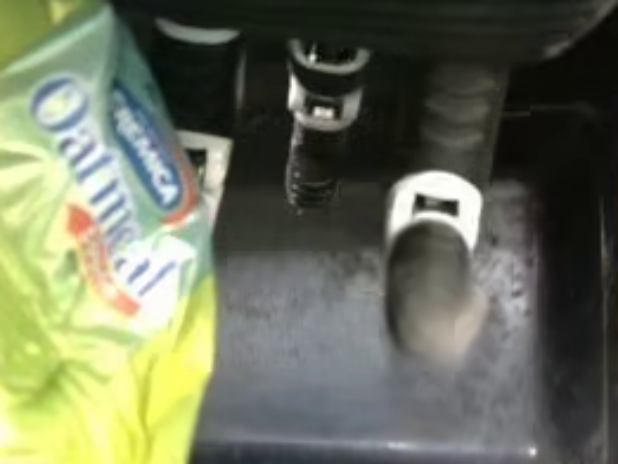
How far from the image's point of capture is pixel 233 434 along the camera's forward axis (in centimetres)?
42.1

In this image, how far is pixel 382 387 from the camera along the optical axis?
1.345 ft

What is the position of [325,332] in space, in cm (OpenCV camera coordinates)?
(0.8, 4.9, 42.3)

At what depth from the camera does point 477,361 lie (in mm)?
403

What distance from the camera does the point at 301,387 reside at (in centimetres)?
41.9

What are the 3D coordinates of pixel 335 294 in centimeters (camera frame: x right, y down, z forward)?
(1.3, 3.1, 42.7)

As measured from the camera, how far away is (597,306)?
376 mm

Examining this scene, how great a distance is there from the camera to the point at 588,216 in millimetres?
388

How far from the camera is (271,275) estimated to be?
0.44m

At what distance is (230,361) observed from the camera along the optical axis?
0.43 meters

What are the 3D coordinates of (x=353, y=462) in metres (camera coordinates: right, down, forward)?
(0.022, 0.109, 0.403)

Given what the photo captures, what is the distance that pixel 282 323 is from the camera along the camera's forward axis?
1.409 ft
